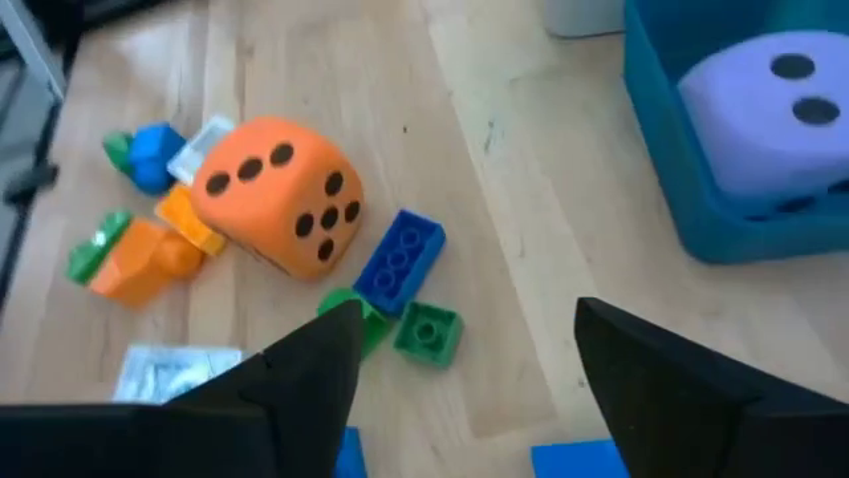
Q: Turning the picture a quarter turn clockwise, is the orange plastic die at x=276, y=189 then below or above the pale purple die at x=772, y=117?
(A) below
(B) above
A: B
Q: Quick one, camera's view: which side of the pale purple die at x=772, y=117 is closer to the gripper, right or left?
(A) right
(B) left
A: B
